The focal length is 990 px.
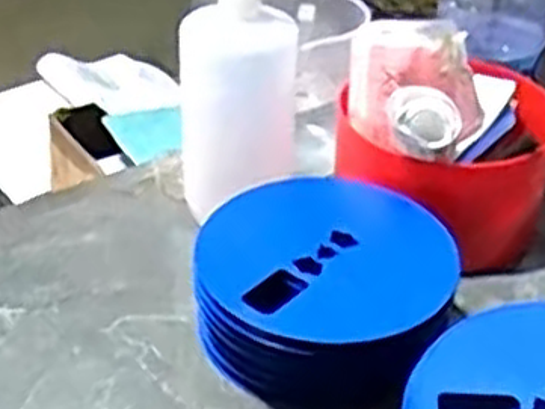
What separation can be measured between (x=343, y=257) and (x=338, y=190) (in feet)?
0.239

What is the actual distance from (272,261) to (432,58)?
0.211 metres

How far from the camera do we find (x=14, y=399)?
25.97 inches

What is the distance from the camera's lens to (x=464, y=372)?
0.544 meters

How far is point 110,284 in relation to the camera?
767 mm

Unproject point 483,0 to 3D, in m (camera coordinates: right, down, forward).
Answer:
(0.179, -0.172, 0.855)

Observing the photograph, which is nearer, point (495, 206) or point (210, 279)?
point (210, 279)

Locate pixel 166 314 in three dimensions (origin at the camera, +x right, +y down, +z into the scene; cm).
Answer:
(-7.9, 8.3, 74.1)

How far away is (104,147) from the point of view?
1.336m

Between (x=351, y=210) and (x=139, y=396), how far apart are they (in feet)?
0.648

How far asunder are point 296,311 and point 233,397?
0.288ft

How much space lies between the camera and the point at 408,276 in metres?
0.653

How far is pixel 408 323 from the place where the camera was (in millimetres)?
617

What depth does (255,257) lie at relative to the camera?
0.657 meters

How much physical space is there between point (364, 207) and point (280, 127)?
0.386 feet

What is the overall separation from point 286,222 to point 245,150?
120 mm

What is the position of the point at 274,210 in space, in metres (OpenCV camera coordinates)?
(0.001, 0.004, 0.696)

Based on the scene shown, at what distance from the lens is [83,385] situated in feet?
2.210

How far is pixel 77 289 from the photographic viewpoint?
0.761m
